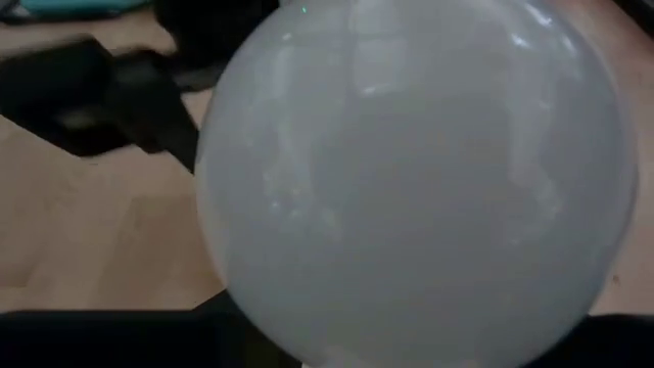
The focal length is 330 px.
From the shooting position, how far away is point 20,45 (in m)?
0.360

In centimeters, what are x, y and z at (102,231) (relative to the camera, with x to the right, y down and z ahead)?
(-15.3, 3.1, 22.2)

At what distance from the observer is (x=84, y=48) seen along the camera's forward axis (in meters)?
0.127

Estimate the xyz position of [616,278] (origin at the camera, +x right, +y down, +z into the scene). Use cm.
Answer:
(17.0, 5.5, 19.4)

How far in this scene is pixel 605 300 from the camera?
0.187 metres

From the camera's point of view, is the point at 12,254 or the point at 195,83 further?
the point at 12,254

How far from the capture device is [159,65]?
13.7cm

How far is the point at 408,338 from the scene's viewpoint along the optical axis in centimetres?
5.4

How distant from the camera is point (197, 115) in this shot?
0.288 metres

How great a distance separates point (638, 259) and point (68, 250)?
358 mm

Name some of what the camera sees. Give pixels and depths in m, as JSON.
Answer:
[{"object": "globe", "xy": [414, 175], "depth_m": 0.052}]

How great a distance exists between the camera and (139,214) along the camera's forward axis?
0.752 feet

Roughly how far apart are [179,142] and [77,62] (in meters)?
0.046

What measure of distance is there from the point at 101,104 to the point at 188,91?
3.7 cm

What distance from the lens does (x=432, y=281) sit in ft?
0.171

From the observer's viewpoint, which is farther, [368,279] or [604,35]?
[604,35]

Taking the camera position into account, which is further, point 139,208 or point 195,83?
point 139,208

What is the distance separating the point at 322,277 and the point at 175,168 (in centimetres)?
23.1
